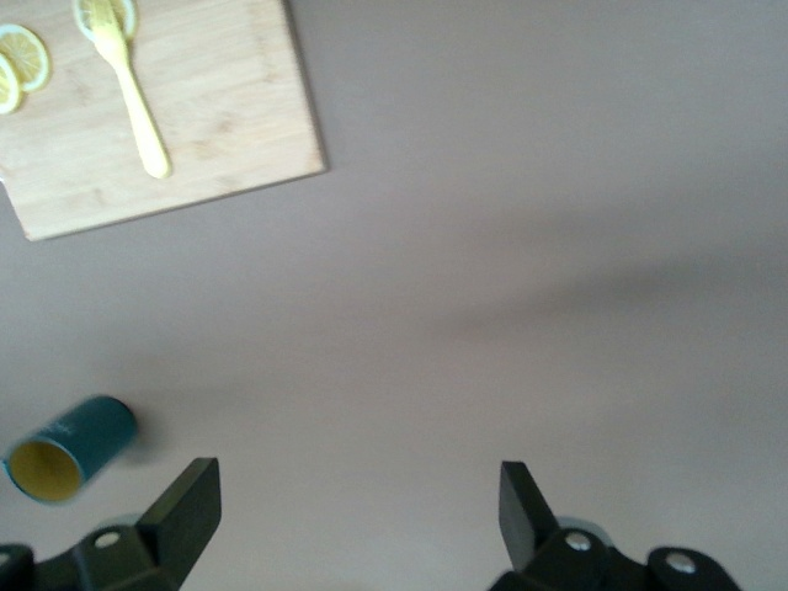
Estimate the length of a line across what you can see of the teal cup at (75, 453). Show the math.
Actual size ≈ 7.3 cm
Edges: (55, 420), (91, 477)
Size in pixels = sqrt((91 - 55)^2 + (477 - 420)^2) = 67 px
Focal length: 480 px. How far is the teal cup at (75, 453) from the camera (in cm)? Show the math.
Distance from the camera = focal length * actual size / size in pixels = 480 * 7.3 / 67 = 52.3 cm
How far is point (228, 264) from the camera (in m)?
0.510
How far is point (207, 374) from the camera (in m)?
0.548
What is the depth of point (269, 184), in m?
0.472
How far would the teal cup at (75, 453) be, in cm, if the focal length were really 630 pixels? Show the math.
Distance from the camera = focal length * actual size / size in pixels = 630 * 7.3 / 67 = 68.6 cm
